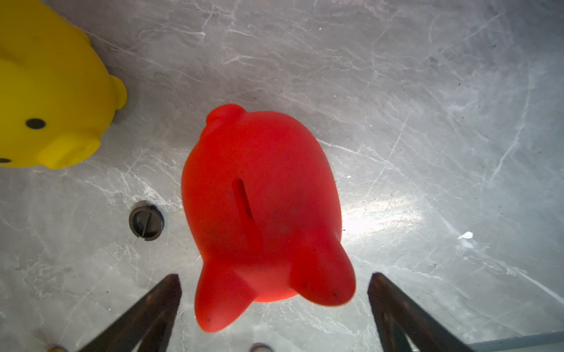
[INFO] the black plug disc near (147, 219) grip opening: 36 mm
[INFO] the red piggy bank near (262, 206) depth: 95 mm
